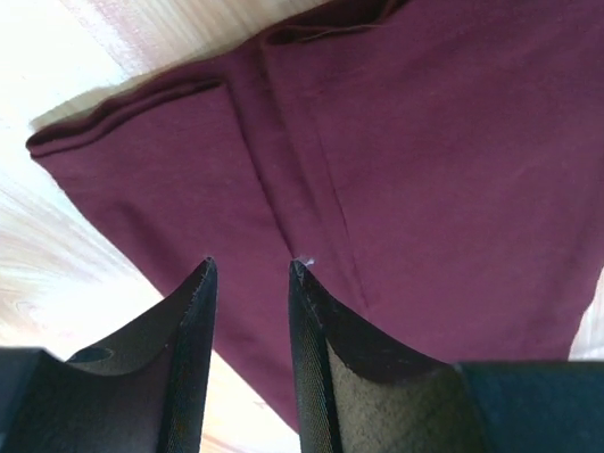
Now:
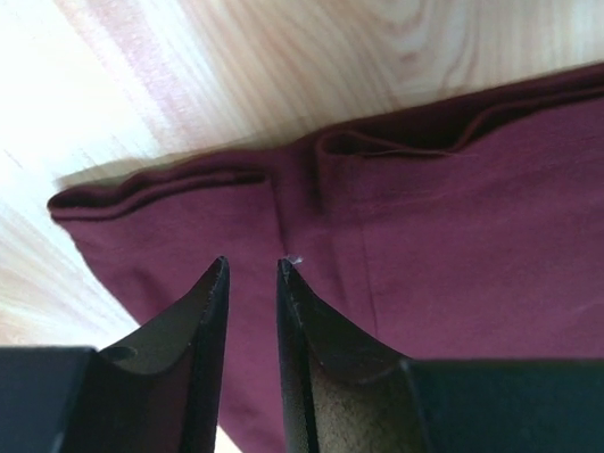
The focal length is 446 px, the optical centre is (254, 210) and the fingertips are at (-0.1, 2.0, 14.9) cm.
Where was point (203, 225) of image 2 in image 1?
[173, 141]
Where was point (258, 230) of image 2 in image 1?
[224, 138]
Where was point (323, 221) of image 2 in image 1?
[280, 122]
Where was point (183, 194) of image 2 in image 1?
[150, 110]
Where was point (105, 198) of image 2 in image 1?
[79, 127]
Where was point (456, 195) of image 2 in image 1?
[389, 71]
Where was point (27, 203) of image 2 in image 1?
[7, 153]
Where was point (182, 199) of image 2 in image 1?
[150, 116]
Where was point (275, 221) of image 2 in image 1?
[237, 126]
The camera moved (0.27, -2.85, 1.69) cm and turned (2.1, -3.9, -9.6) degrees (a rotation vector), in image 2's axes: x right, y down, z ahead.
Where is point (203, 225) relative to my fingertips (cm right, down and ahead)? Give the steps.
Same point in image 1: (173, 141)
Lens distortion: small
Without the rotation = (173, 141) rotated by (-2.1, 3.9, 9.6) degrees = (215, 148)
Shift in y = 148 - 225 = -77 px
Pixels from centre = 148 - 210 = -62 px
Depth = (focal length · move down - pixels from centre · move ahead) / shift = (446 · (-2.85) - (-62) · 1.69) / (-77) = (-1271.1 - (-104.78)) / (-77) = -1166.32 / (-77) = 15.1 cm
Right of the camera = (x - centre x) · depth / focal length = (203 - 254) · 15.1 / 446 = -1.7 cm
Down from the camera = (y - centre y) · depth / focal length = (225 - 210) · 15.1 / 446 = 0.5 cm
Offset = (right, down, depth) - fingertips = (-1.7, 0.5, 15.1) - (-0.1, 2.0, 14.9) = (-1.6, -1.5, 0.2) cm
Between the fingers? maybe
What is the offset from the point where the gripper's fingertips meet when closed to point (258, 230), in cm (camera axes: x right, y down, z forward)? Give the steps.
Same point in image 1: (224, 138)
Lens distortion: small
Without the rotation = (224, 138) rotated by (-2.1, 3.9, 9.6) degrees = (265, 153)
Shift in y = 153 - 230 = -77 px
Pixels from centre = 153 - 210 = -57 px
Depth = (focal length · move down - pixels from centre · move ahead) / shift = (446 · (-2.85) - (-57) · 1.69) / (-77) = (-1271.1 - (-96.33)) / (-77) = -1174.77 / (-77) = 15.3 cm
Right of the camera = (x - centre x) · depth / focal length = (258 - 254) · 15.3 / 446 = 0.1 cm
Down from the camera = (y - centre y) · depth / focal length = (230 - 210) · 15.3 / 446 = 0.7 cm
Offset = (right, down, depth) - fingertips = (0.1, 0.7, 15.3) - (-0.1, 2.0, 14.9) = (0.2, -1.3, 0.4) cm
Between the fingers? maybe
